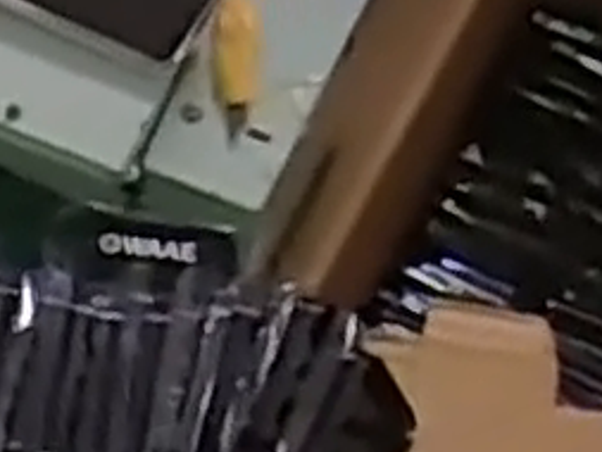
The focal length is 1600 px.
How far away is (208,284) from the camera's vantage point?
0.669 m

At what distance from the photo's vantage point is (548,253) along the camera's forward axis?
1111mm

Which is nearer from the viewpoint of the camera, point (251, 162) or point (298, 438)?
point (298, 438)

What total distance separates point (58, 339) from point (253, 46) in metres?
0.212

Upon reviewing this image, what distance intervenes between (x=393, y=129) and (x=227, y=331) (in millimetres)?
272

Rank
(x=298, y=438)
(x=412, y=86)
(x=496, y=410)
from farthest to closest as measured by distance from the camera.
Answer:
(x=412, y=86) → (x=496, y=410) → (x=298, y=438)

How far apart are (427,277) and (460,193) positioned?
0.231ft

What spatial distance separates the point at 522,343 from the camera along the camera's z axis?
727 millimetres

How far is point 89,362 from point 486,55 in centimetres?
56.3

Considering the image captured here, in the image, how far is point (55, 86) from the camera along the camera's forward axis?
75.6cm

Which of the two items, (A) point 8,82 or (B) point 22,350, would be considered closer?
(B) point 22,350

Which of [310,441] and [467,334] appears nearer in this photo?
[310,441]

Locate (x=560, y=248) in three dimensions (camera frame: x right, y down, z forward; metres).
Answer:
(0.175, 0.015, 1.108)

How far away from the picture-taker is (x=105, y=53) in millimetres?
766

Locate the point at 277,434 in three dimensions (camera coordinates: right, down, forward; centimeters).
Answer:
(-0.9, 8.2, 62.9)

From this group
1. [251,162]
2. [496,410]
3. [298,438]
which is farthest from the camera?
[251,162]

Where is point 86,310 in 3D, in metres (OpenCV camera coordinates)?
(-0.088, 0.035, 0.656)

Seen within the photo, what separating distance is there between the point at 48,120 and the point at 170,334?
148 mm

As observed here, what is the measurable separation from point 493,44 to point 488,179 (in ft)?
0.316

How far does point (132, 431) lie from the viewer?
62.8 cm

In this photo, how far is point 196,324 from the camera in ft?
2.156

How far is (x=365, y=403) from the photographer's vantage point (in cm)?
67.3

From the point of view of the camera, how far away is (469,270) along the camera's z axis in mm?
1152
